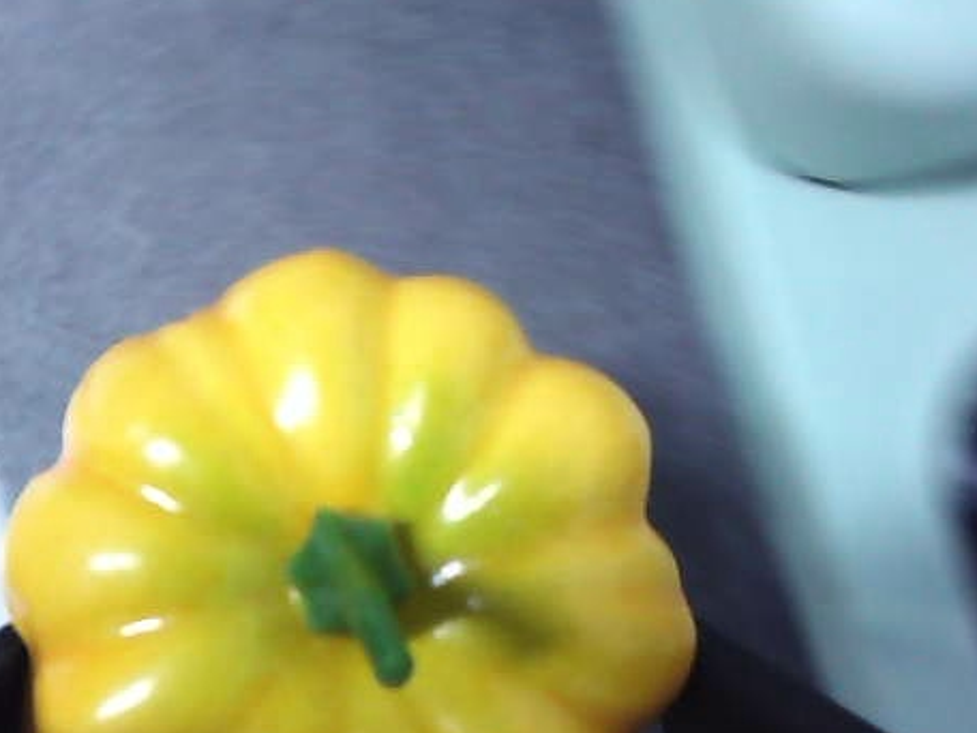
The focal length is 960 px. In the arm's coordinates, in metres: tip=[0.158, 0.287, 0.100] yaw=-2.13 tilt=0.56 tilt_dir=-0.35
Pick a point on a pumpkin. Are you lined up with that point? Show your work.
Pumpkin: at (352, 588)
Spot straight below the gripper: (354, 644)
Gap right in the picture ≈ 0.005 m
Gap up in the picture ≈ 0.008 m
Picture right, in the arm's axes = (cos(yaw), sin(yaw)) = (cos(-2.13), sin(-2.13)) = (-0.531, -0.848)
Picture up, in the arm's axes = (-sin(yaw), cos(yaw)) = (0.848, -0.531)
Move = gap right × picture right + gap up × picture up = 0.005 × (-0.531, -0.848) + 0.008 × (0.848, -0.531) = (0.004, -0.008) m
Goal = tip + move = (0.158, 0.287) + (0.004, -0.008) = (0.162, 0.279) m
Distance to move = √(0.004² + (-0.008)²) = 0.009 m
Lined up (within 0.02 m)? 0.009 < 0.02, so yes
